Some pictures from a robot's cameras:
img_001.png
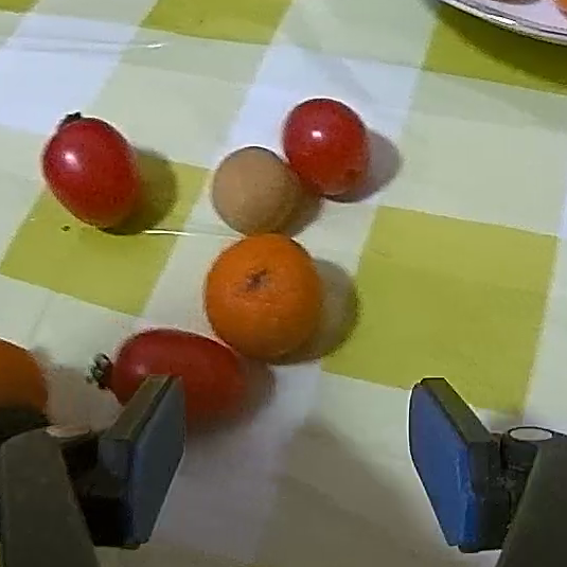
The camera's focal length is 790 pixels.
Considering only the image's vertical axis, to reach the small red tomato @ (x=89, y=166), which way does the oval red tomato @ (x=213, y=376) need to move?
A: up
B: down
A

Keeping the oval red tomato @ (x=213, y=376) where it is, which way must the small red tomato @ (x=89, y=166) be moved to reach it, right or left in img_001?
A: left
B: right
B

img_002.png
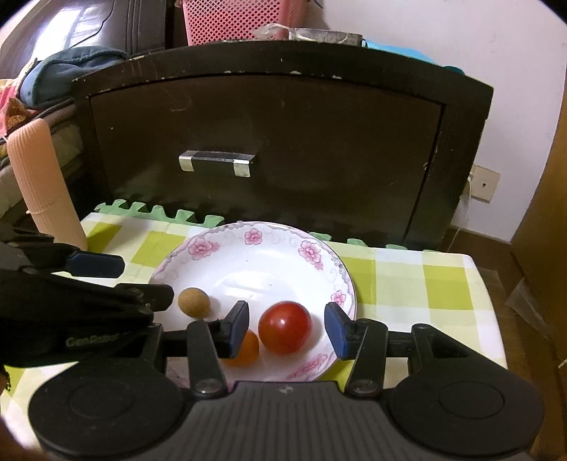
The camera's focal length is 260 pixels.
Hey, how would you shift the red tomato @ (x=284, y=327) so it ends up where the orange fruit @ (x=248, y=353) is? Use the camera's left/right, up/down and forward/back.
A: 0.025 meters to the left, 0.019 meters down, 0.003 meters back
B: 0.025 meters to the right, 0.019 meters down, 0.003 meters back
A

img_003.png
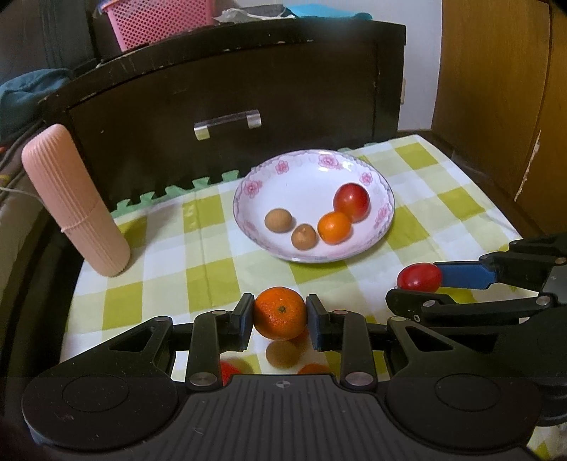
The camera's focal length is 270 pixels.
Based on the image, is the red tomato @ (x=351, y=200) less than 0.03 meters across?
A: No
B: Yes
A

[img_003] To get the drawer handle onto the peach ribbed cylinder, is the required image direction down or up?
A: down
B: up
A

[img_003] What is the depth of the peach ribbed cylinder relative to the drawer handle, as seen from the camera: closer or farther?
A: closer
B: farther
A

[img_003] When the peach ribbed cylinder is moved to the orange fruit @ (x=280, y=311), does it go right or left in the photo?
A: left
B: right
B

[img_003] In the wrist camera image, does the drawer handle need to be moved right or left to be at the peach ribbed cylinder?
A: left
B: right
A

